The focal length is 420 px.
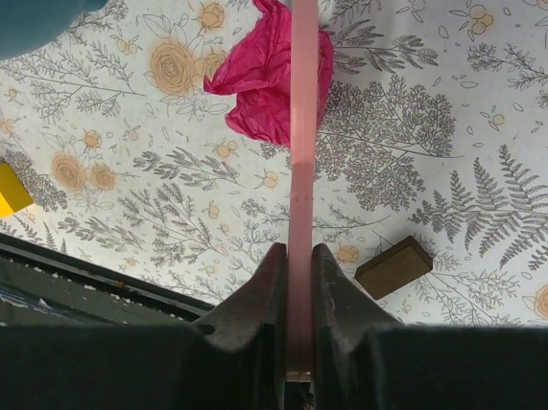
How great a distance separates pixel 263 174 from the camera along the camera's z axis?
1.169ft

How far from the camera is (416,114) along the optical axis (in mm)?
291

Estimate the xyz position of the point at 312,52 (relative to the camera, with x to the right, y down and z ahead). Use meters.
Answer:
(0.014, -0.056, 0.151)

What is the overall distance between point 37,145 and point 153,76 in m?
0.163

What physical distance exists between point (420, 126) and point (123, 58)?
24.8cm

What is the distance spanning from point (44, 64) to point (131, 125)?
95mm

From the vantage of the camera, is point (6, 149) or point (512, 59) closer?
point (512, 59)

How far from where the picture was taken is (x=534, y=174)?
28.1cm

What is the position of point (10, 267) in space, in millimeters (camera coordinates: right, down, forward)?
(-326, 78, 535)

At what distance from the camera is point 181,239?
1.375ft

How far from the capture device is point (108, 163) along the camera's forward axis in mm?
408

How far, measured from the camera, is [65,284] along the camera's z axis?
0.512 meters

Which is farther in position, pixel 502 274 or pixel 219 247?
pixel 219 247

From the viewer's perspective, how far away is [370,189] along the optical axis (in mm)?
328

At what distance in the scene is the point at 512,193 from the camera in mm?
291

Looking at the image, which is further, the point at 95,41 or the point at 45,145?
the point at 45,145

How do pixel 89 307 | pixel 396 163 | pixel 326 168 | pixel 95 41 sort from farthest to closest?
1. pixel 89 307
2. pixel 95 41
3. pixel 326 168
4. pixel 396 163

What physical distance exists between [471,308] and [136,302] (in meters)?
0.355

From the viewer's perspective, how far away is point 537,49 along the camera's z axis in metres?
0.249

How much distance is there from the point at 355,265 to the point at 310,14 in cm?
25.3

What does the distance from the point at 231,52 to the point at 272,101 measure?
0.041 metres

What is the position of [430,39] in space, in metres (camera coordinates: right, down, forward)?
(0.104, -0.110, 0.268)

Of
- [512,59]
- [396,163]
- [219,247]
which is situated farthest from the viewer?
[219,247]
